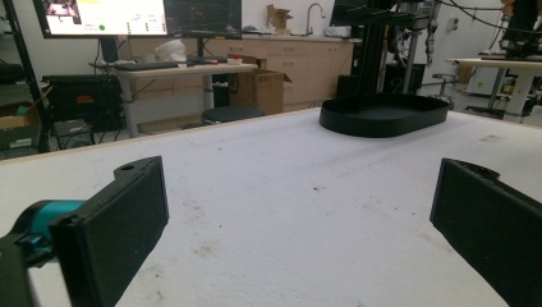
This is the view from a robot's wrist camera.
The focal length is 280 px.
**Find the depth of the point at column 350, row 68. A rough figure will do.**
3.57 meters.

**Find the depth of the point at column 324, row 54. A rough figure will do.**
3.23 meters.

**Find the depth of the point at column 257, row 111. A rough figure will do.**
1.40 meters.

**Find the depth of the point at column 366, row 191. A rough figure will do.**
0.28 meters.

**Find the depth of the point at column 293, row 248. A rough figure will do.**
0.20 meters.

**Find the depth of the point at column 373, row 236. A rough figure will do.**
0.21 meters.

